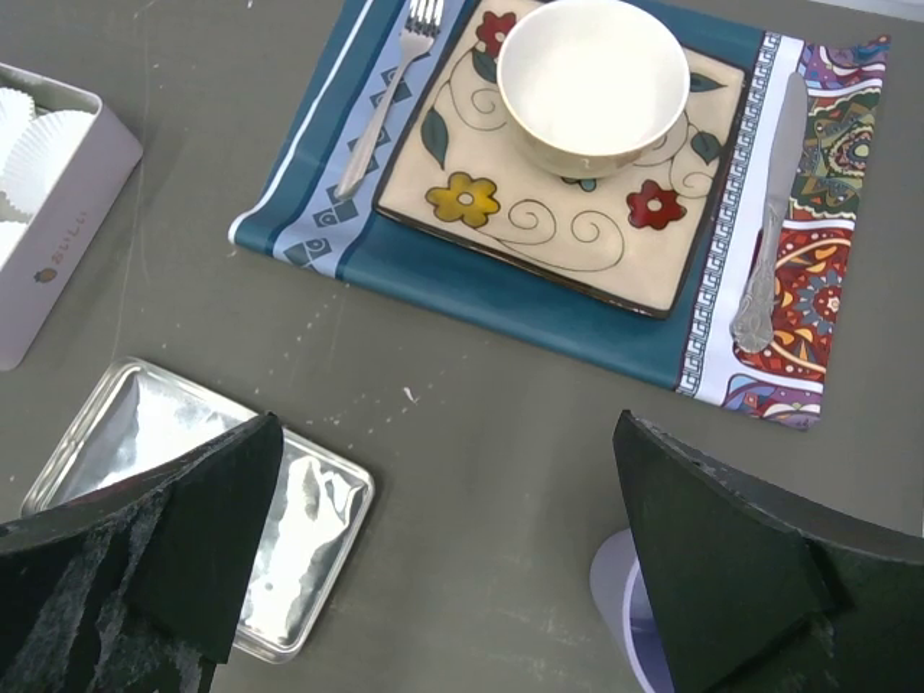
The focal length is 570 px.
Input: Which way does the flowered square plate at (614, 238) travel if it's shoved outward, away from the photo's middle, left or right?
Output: right
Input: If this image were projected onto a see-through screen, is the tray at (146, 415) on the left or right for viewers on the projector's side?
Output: left
